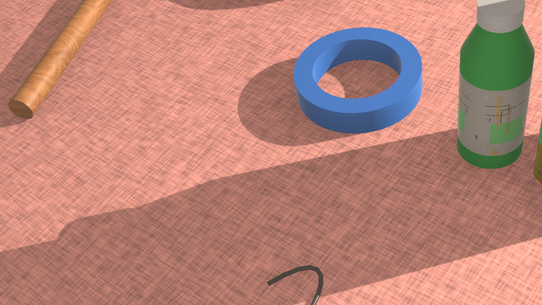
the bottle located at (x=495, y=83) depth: 0.50m
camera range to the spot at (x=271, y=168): 0.60m
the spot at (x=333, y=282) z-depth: 0.52m
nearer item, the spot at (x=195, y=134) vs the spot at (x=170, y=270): The spot at (x=170, y=270)
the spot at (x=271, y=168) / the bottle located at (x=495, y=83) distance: 0.19m
